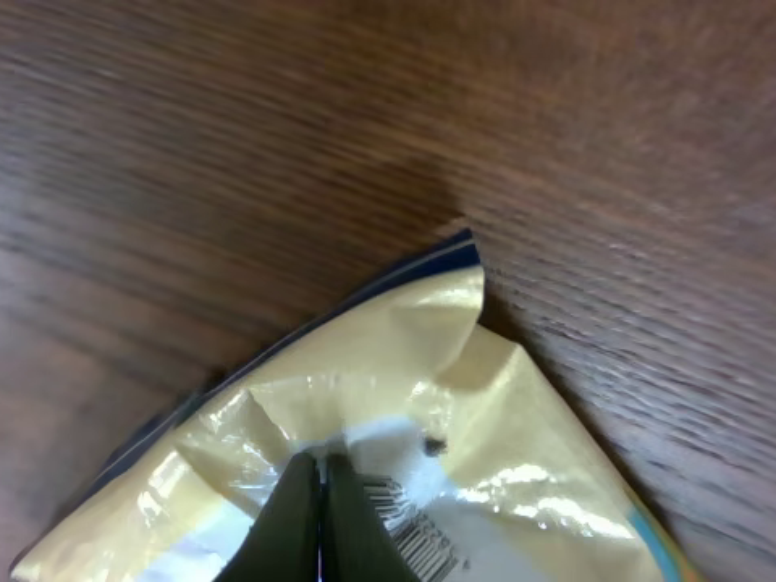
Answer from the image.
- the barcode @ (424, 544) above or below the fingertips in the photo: below
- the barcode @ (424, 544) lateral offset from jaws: right 20 mm
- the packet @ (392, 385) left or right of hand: right
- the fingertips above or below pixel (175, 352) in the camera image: below
